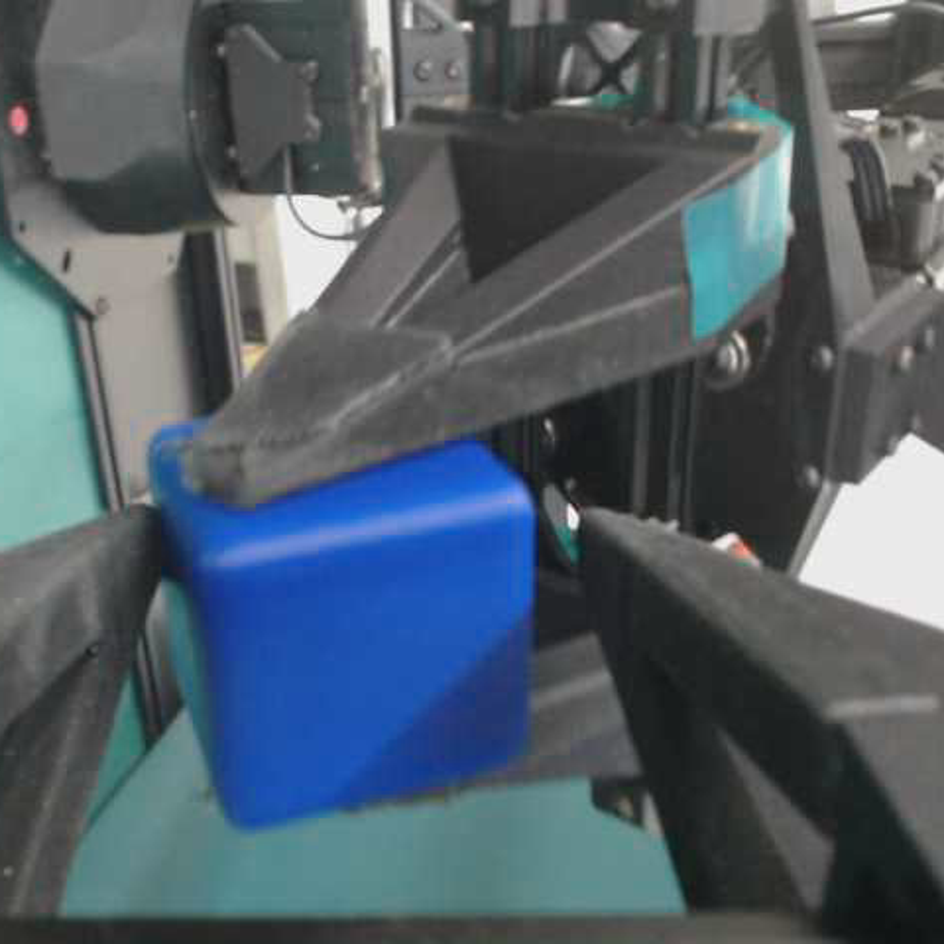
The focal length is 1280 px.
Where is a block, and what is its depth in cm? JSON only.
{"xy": [356, 649], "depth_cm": 14.7}
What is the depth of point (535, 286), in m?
0.165
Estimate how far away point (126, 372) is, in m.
0.665
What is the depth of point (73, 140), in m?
0.547
